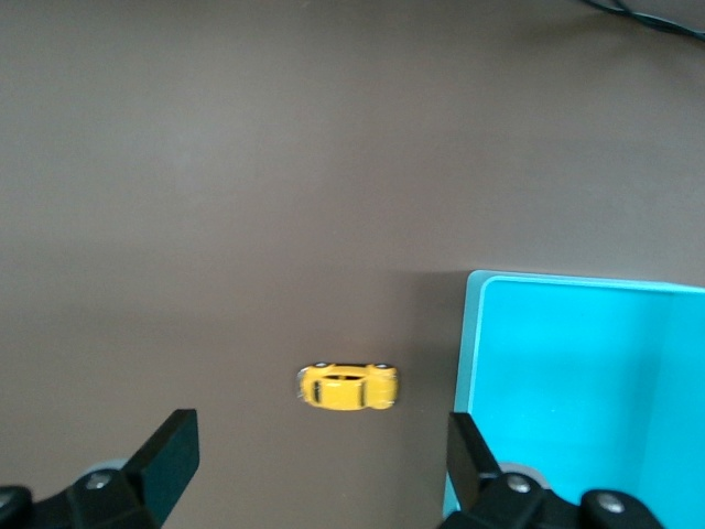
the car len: 11.1 cm
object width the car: 4.8 cm
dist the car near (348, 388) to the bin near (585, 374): 26.7 cm
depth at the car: 46.3 cm
